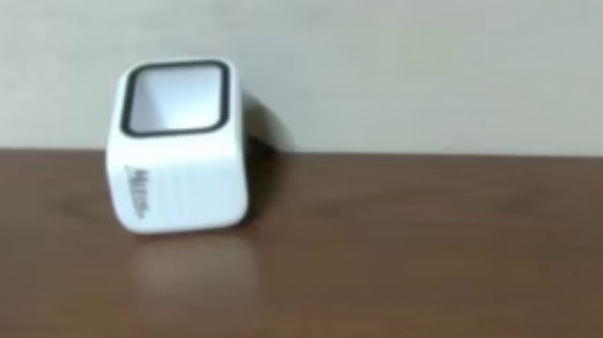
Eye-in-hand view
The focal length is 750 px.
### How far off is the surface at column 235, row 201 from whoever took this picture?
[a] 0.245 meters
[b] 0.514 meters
b

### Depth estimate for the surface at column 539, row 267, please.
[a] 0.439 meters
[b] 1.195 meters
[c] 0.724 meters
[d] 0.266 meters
a

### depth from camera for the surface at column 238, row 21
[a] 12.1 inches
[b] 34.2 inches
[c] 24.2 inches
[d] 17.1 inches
c

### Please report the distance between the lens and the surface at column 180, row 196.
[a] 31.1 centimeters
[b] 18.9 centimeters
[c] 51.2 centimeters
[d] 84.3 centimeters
c

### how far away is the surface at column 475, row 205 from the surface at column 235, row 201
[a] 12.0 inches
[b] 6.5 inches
b

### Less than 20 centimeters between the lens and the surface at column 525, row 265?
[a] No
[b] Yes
a

